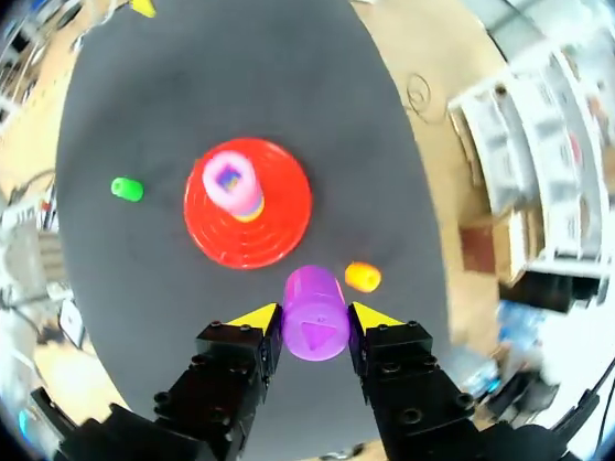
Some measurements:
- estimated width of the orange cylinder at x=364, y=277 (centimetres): 3.9
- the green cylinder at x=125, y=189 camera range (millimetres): 220
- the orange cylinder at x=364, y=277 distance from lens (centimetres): 29.4
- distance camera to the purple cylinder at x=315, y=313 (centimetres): 9.3
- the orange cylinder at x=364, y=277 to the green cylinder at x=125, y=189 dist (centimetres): 33.9
